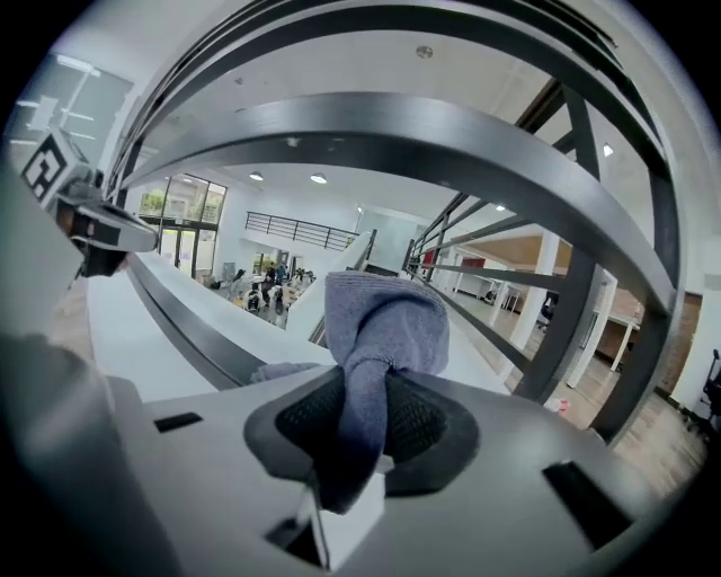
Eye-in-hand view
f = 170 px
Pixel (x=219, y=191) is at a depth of 5.92 metres.
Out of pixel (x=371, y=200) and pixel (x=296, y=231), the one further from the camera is pixel (x=296, y=231).
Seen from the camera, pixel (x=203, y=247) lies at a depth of 6.20 metres.
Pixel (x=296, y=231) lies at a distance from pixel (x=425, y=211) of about 5.39 metres.
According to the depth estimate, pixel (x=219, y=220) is 6.46 metres from the camera.
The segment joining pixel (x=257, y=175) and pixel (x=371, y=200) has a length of 4.85 metres.
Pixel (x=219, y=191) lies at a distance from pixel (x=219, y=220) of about 1.38 metres.
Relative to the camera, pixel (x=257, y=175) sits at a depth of 5.68 metres.
